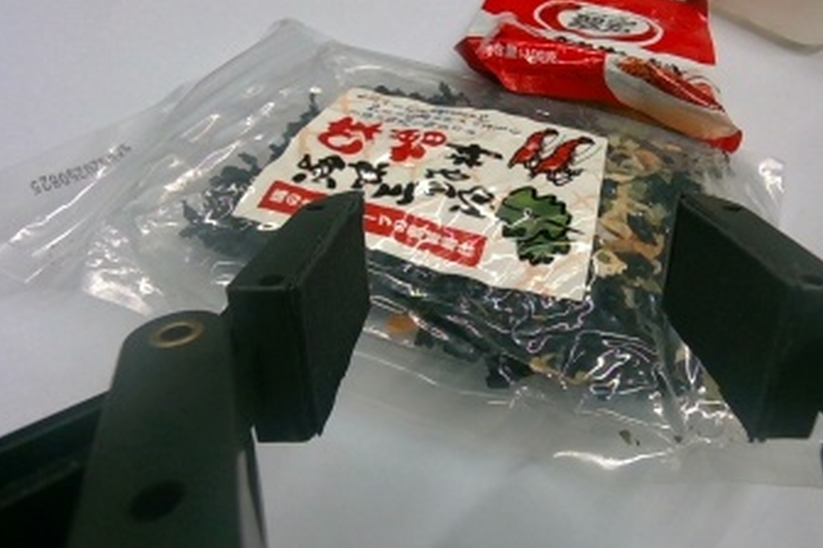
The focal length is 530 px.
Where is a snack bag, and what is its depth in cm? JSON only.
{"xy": [647, 64], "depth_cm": 25.5}
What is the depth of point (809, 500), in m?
0.157
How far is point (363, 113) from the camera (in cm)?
23.2
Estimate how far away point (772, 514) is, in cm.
15.2
